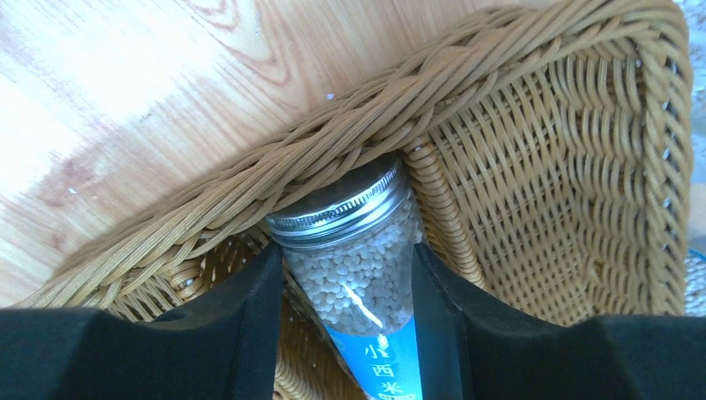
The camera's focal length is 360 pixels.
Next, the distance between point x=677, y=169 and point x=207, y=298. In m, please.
0.185 meters
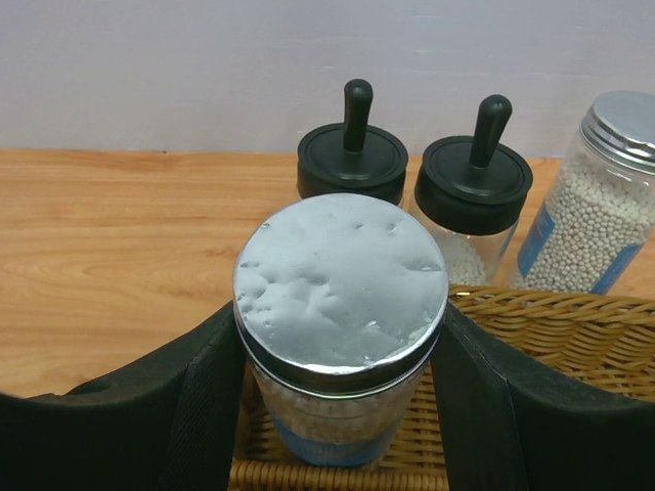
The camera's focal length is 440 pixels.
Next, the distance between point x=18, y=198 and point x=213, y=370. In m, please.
0.373 meters
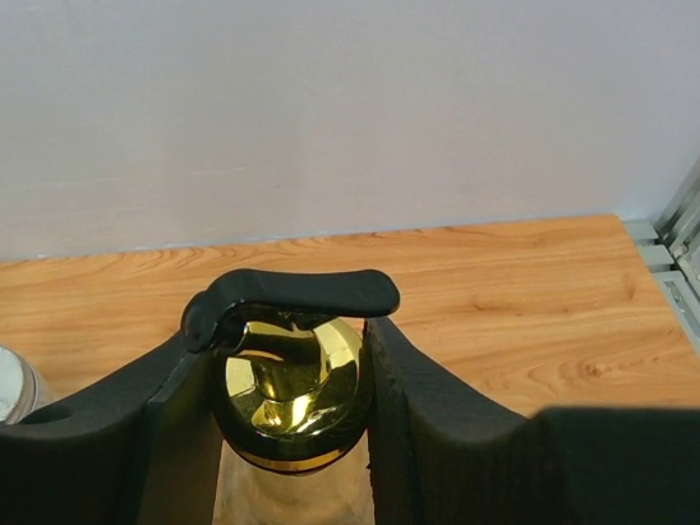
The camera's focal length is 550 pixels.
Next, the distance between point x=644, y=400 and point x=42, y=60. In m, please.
0.471 meters
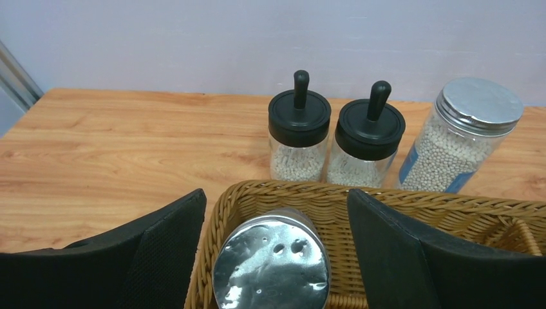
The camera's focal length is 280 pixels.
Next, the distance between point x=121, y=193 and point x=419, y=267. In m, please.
0.353 meters
